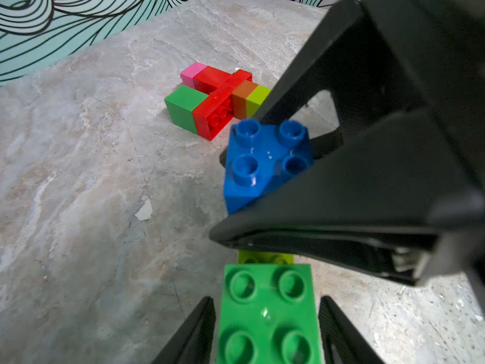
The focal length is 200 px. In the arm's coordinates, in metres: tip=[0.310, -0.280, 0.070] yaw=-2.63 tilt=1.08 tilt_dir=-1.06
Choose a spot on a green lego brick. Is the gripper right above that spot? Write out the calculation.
Green lego brick: at (269, 324)
Where the gripper would land: (266, 301)
Error right in the picture ≈ 0.000 m
Error up in the picture ≈ -0.009 m
Picture right, in the arm's axes = (cos(yaw), sin(yaw)) = (cos(-2.63), sin(-2.63)) = (-0.872, -0.490)
Picture up, in the arm's axes = (-sin(yaw), cos(yaw)) = (0.490, -0.872)
Move = error right * picture right + error up * picture up = 0.000 * (-0.872, -0.490) + (-0.009) * (0.490, -0.872) = (-0.004, 0.008) m
Goal = tip + move = (0.310, -0.280) + (-0.004, 0.008) = (0.306, -0.272) m
Length of the move = sqrt((-0.004)^2 + 0.008^2) = 0.009 m
Lined up (within 0.02 m)? 0.009 < 0.02, so yes
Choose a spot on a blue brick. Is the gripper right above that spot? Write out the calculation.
Blue brick: at (269, 150)
Where the gripper would land: (266, 301)
Error right in the picture ≈ 0.001 m
Error up in the picture ≈ 0.039 m
Picture right, in the arm's axes = (cos(yaw), sin(yaw)) = (cos(-2.63), sin(-2.63)) = (-0.872, -0.490)
Picture up, in the arm's axes = (-sin(yaw), cos(yaw)) = (0.490, -0.872)
Move = error right * picture right + error up * picture up = 0.001 * (-0.872, -0.490) + 0.039 * (0.490, -0.872) = (0.018, -0.034) m
Goal = tip + move = (0.310, -0.280) + (0.018, -0.034) = (0.328, -0.314) m
Length of the move = sqrt(0.018^2 + (-0.034)^2) = 0.038 m
Lined up (within 0.02 m)? 0.038 >= 0.02, so no
